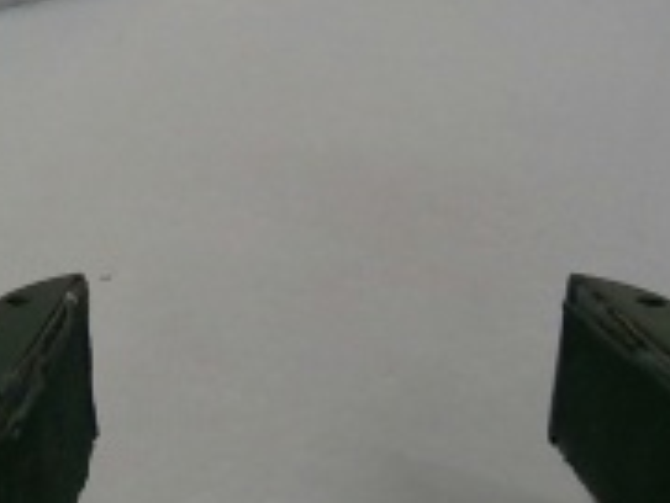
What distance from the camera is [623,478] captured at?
3.35 inches

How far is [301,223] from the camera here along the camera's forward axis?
0.169 meters

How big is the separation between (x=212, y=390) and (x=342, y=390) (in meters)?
0.024

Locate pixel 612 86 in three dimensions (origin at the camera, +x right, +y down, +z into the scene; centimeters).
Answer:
(6.0, -3.6, 18.5)

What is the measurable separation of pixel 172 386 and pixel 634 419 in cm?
9.0

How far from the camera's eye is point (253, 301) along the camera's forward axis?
0.519 feet

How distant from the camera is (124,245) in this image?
0.169m

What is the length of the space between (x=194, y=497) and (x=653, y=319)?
8.3cm

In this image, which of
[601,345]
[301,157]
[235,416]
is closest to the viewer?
[601,345]

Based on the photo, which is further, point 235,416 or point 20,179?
point 20,179

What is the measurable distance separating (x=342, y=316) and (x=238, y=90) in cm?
6.9

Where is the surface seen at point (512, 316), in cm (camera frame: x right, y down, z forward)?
(3.2, 1.2, 15.3)

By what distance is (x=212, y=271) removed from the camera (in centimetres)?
16.3

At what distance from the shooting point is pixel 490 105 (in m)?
0.185

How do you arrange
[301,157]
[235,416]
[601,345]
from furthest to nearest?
[301,157] > [235,416] > [601,345]

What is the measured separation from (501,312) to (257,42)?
0.315 ft

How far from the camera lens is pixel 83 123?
19.2 cm

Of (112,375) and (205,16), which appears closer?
(112,375)

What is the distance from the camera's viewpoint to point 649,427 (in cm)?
8.1

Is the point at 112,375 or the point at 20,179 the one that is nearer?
the point at 112,375

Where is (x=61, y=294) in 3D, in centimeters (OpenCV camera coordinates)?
(-3.1, 0.5, 8.8)

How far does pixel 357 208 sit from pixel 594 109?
0.057m

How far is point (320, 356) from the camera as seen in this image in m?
0.150
